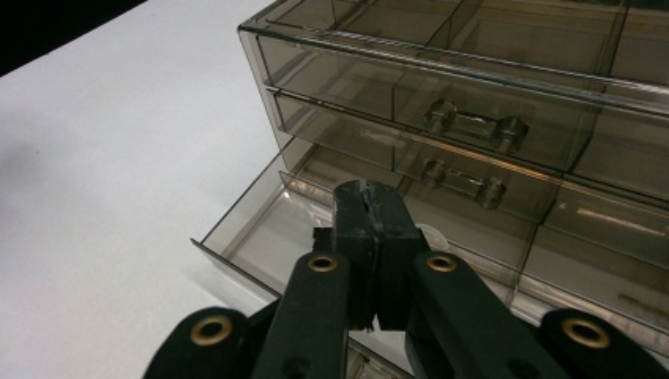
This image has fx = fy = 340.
Q1. What's the camera's distance to point column 112, row 345?
A1. ~0.18 meters

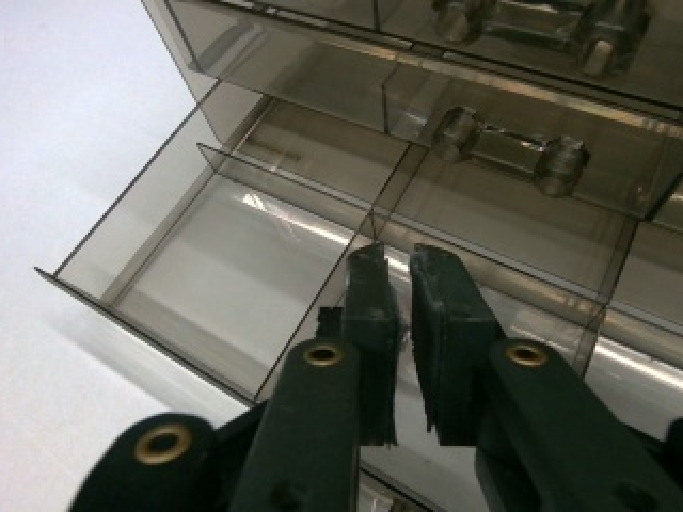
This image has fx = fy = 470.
Q2. What's the camera's distance to point column 302, row 169?
A2. ~0.18 meters

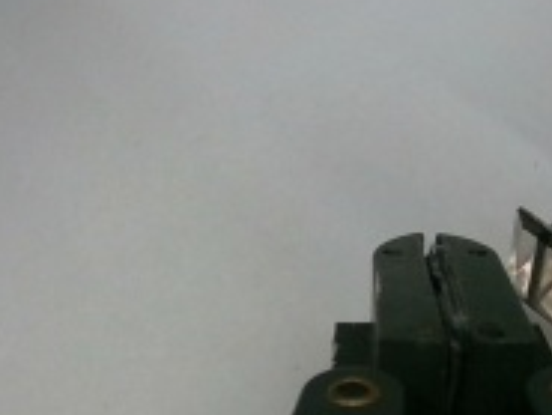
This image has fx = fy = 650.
Q3. What's the camera's distance to point column 70, row 192?
A3. ~0.17 meters

